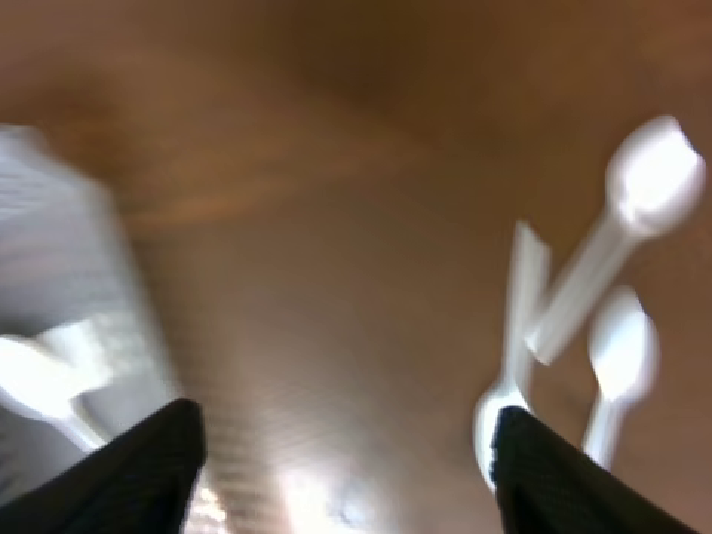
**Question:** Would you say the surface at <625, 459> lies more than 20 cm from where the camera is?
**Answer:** Yes.

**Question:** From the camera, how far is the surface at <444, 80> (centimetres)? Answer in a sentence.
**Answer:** The estimated depth of the surface at <444, 80> from the camera is 31.4 cm.

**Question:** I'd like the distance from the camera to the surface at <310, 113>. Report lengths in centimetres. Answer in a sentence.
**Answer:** The surface at <310, 113> lies at roughly 31.1 cm from the camera.

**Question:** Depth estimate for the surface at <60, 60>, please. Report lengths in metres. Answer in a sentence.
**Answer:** Looking through the camera, the surface at <60, 60> is about 0.303 m away.

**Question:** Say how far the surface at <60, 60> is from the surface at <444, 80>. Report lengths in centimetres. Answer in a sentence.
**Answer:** The direct distance between the surface at <60, 60> and the surface at <444, 80> works out to 24.9 cm.

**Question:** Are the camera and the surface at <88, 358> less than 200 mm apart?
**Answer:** No.

